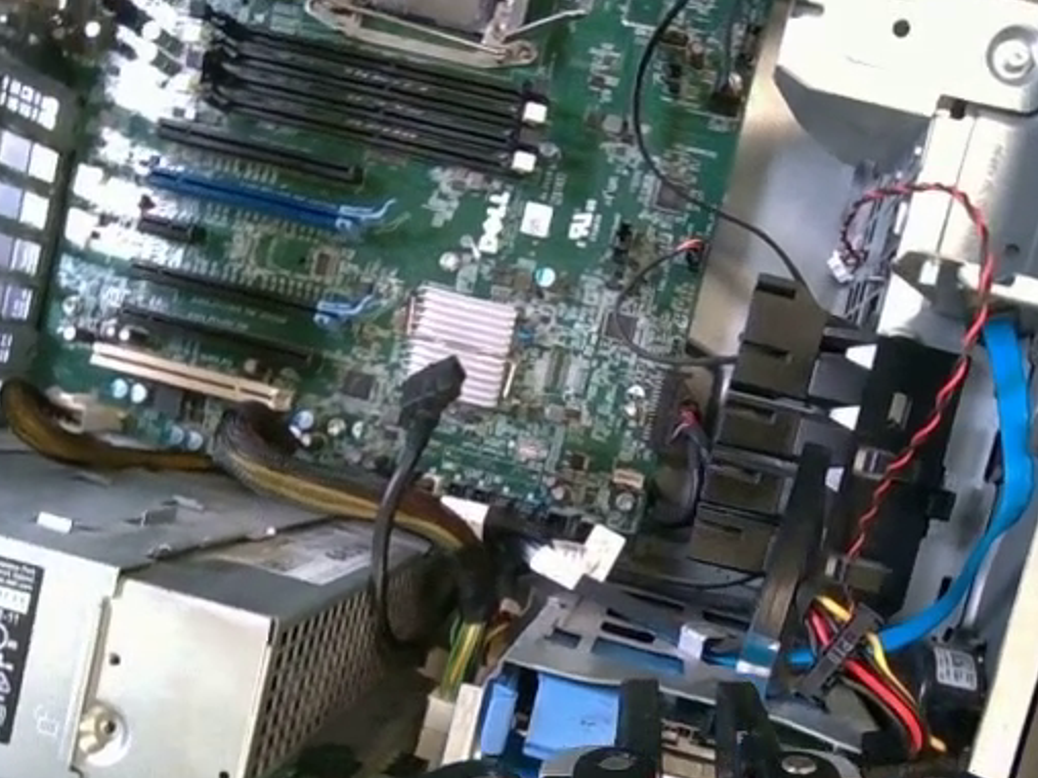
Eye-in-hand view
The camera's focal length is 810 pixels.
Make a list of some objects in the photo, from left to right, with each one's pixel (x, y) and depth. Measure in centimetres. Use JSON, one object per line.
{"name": "black memory slot", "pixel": [172, 230], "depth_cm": 35.5}
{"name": "black memory slot", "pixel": [187, 134], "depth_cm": 35.3}
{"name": "black memory slot", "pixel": [230, 27], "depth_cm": 34.6}
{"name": "black memory slot", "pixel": [246, 295], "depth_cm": 35.4}
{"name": "black memory slot", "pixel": [269, 109], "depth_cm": 35.0}
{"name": "black memory slot", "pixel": [281, 64], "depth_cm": 34.8}
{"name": "black memory slot", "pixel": [295, 355], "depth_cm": 34.9}
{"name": "black memory slot", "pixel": [310, 95], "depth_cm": 34.9}
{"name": "black cable connector", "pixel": [428, 394], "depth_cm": 29.3}
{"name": "silver heatsink", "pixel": [443, 322], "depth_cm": 34.5}
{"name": "black cable connector", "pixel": [864, 621], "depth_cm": 17.4}
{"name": "blue cable", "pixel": [1000, 338], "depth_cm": 21.5}

